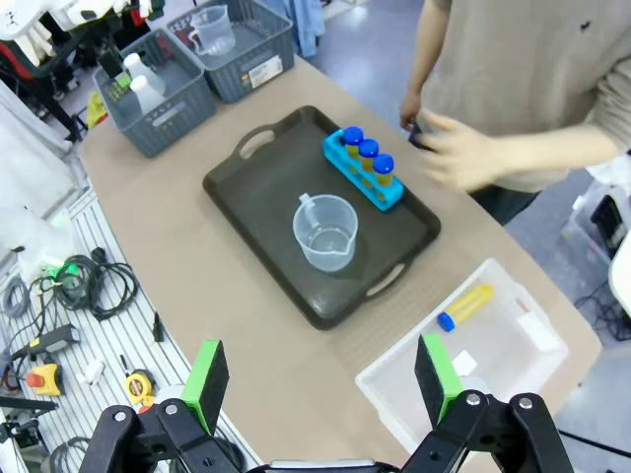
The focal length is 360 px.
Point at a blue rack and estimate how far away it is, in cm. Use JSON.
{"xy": [385, 197], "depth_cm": 60.3}
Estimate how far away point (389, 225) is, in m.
0.636
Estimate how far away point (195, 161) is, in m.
0.737
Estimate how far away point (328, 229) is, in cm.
60.7
